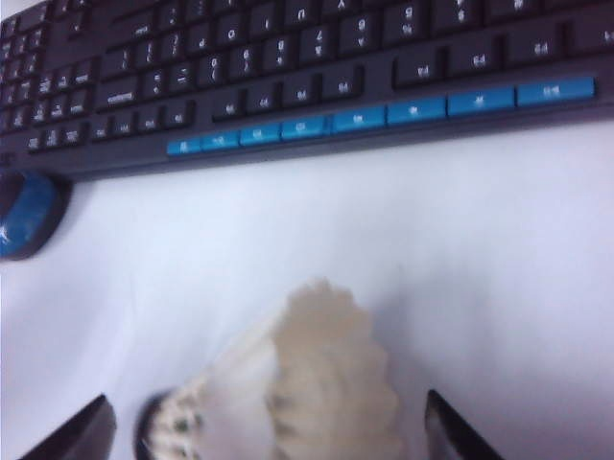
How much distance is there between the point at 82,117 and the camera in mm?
259

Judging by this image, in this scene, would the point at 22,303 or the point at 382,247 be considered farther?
the point at 22,303

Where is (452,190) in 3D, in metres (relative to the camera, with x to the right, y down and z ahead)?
(0.050, -0.014, 0.157)

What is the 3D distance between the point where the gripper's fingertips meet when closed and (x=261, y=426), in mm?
6

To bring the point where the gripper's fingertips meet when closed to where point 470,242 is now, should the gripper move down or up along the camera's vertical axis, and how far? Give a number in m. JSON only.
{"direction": "up", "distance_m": 0.032}

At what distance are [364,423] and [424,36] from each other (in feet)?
0.44

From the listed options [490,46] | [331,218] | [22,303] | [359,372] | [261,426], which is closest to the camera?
[261,426]

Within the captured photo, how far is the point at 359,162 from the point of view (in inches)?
7.15

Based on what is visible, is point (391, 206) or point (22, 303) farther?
point (22, 303)

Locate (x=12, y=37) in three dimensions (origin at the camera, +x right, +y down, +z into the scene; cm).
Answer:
(-22.0, -14.0, 31.9)

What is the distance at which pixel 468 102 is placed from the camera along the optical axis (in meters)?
0.15

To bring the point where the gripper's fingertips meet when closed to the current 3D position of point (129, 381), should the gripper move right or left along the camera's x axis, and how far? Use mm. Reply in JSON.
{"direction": "left", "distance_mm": 64}

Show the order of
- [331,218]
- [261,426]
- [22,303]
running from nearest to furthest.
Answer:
[261,426]
[331,218]
[22,303]

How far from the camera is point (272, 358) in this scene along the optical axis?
0.09 metres

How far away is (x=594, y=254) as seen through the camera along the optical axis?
4.99 inches

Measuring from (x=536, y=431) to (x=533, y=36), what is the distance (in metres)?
0.12

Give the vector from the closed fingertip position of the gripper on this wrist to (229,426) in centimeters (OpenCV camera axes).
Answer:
(-0.9, 0.6, 0.1)

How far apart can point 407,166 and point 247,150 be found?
0.07 metres

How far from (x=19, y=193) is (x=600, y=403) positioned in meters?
0.27

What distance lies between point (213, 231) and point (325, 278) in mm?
65

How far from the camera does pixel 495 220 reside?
0.473ft

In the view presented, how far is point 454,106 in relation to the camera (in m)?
0.15

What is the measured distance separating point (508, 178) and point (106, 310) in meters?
0.18

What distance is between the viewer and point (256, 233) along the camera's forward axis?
0.613 feet

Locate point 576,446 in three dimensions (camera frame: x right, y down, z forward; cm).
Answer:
(6.4, 5.3, 10.6)

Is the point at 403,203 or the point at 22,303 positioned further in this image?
the point at 22,303

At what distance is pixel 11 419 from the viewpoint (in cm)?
19.2
